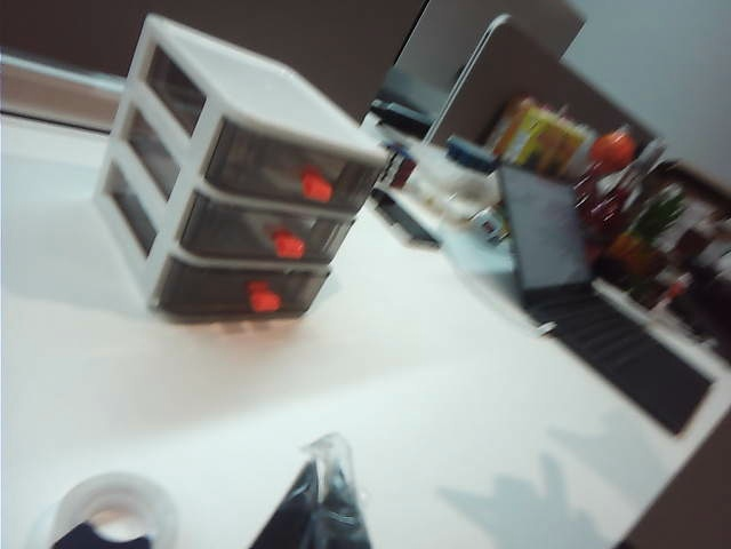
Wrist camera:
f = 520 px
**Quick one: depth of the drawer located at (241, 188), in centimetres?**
roughly 32.7cm

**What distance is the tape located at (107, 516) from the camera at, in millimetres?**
roughly 233mm

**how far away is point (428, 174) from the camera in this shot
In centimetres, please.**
roughly 94.6cm

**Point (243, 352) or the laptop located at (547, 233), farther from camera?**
the laptop located at (547, 233)

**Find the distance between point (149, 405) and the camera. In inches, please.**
roughly 11.7in

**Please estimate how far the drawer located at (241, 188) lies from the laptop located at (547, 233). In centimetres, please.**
roughly 58.5cm

